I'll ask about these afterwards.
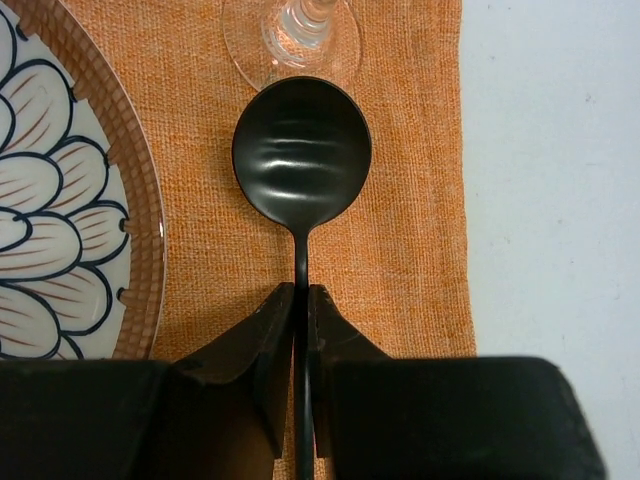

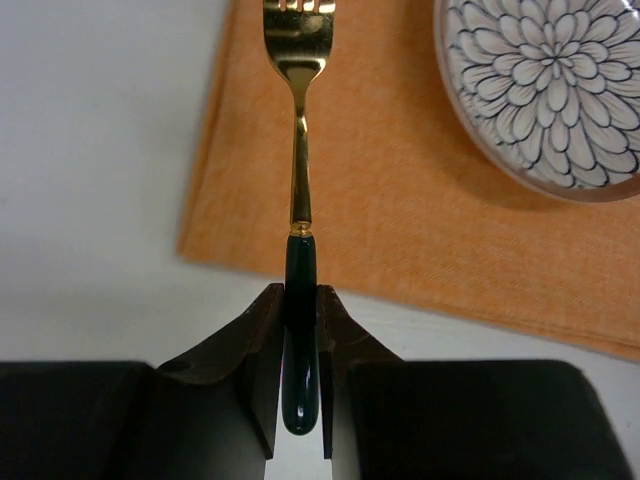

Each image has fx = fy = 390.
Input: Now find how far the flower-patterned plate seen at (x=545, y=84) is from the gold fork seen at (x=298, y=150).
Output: Around 216 mm.
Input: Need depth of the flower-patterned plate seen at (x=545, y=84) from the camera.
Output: Around 262 mm.
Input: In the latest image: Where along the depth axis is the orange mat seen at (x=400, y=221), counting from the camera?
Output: Around 246 mm.
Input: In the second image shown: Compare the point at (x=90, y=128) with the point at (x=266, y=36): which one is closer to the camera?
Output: The point at (x=266, y=36).
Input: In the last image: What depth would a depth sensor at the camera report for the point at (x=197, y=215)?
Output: Around 208 mm.
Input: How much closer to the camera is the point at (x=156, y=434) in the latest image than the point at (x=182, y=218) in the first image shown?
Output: 112 mm.
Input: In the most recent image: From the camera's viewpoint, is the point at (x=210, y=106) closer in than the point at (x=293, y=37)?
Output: No.
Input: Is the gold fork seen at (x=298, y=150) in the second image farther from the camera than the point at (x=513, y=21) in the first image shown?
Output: No.
